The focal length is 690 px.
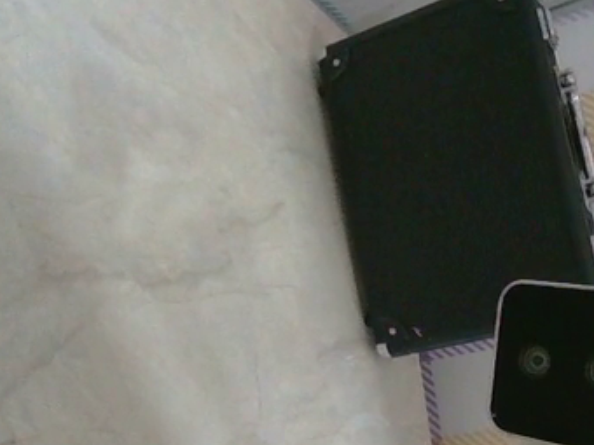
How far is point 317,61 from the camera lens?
0.696m

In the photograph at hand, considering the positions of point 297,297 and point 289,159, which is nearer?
point 297,297

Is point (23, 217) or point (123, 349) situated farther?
point (123, 349)

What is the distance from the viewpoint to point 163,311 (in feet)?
1.355

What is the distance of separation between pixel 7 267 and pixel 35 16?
0.473 ft

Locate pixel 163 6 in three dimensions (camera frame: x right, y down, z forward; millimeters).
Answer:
(-89, -146, 499)

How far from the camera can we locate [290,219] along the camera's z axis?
56.8 cm

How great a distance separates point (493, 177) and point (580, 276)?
11.0cm

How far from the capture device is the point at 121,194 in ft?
1.351

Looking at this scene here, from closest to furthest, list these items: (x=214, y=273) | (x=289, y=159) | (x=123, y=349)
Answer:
(x=123, y=349) < (x=214, y=273) < (x=289, y=159)

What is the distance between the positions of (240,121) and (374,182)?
0.147m

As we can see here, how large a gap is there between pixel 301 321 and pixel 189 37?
0.735 ft

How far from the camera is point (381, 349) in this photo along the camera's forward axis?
617mm

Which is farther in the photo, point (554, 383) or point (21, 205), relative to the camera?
point (21, 205)

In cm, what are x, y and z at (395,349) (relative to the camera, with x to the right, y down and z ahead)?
(9.0, 11.6, 61.1)

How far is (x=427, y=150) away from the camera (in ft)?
1.973

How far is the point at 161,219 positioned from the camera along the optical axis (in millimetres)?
435

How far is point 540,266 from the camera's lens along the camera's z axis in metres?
0.538

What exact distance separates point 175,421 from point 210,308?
0.268 feet

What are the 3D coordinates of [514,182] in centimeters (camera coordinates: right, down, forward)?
(18.0, -3.3, 55.5)

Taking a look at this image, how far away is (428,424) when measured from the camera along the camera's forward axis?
69.8 cm

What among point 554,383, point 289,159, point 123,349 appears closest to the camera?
point 554,383

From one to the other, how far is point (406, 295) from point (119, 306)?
29.3 centimetres
